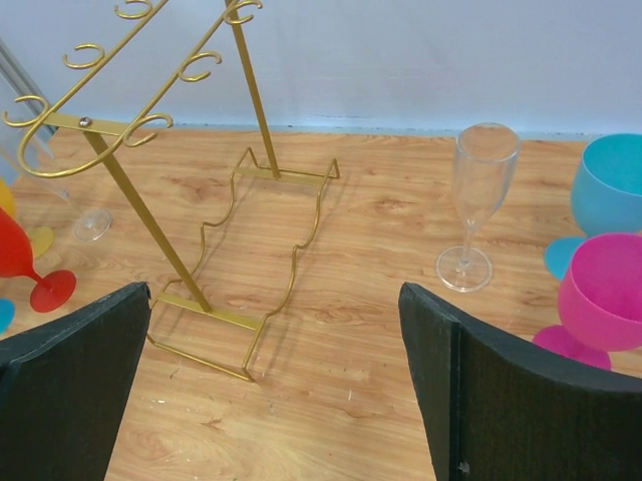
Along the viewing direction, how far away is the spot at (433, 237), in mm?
I'd say 592 mm.

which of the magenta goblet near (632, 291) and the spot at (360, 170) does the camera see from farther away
That's the spot at (360, 170).

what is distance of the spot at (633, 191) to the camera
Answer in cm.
Depth: 45.3 cm.

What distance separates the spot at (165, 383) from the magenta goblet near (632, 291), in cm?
About 50.1 cm.

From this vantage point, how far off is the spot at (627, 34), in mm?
About 559 mm from the camera.

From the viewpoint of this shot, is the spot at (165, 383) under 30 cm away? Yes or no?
No

